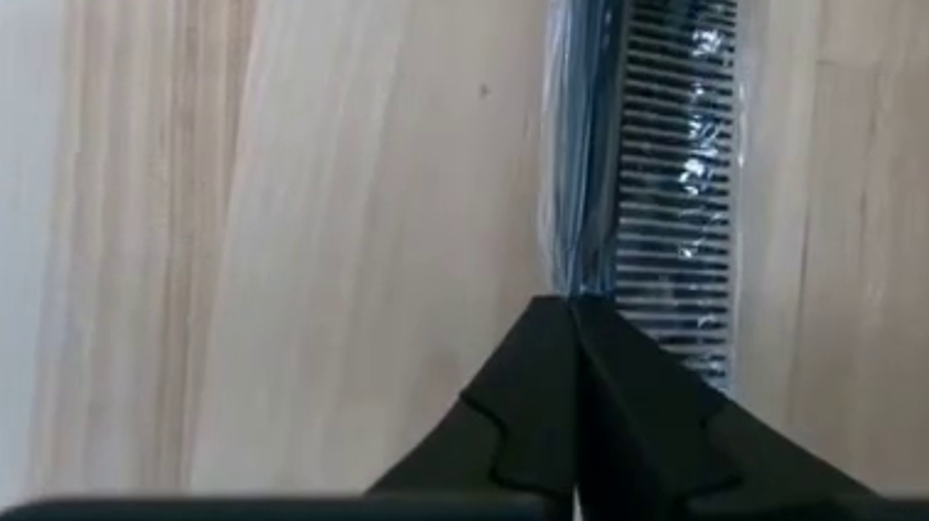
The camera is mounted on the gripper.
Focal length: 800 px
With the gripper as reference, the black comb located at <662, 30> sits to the right.
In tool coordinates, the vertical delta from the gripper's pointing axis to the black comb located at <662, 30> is 1.5 inches up.
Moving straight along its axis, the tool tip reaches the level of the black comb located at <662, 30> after 1.0 inches.
